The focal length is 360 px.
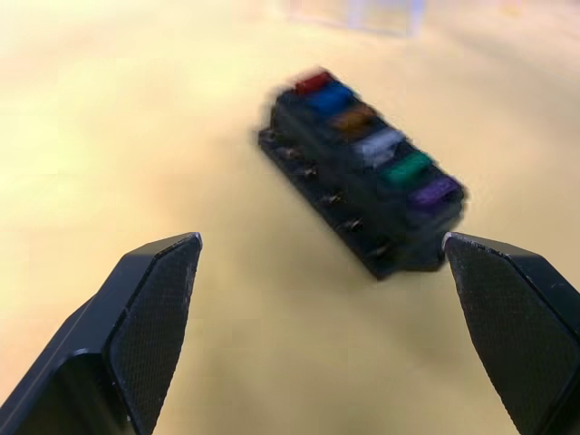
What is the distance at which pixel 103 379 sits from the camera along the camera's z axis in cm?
5.6

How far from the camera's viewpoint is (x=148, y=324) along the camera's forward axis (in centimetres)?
6.8

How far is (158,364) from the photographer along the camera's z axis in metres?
0.071

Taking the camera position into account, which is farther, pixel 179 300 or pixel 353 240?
pixel 353 240

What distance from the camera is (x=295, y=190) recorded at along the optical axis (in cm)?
17.1

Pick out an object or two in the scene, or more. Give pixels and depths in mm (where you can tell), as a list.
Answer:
- clear cover (357, 14)
- fuse box (363, 196): 142 mm

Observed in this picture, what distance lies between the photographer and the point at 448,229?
0.143 metres

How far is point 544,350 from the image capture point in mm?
63

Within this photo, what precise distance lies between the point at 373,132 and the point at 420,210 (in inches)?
1.63

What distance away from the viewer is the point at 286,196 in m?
0.169

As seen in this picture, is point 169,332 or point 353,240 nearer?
point 169,332

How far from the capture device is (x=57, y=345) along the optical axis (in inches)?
2.22

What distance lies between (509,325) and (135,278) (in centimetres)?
7.7

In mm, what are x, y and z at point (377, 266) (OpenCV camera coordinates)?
(36, 22, 141)

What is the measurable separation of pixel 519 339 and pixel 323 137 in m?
0.107

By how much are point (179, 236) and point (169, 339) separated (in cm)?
3.0

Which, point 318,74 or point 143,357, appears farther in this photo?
point 318,74

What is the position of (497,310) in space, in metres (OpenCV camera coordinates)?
(0.046, 0.022, 0.077)
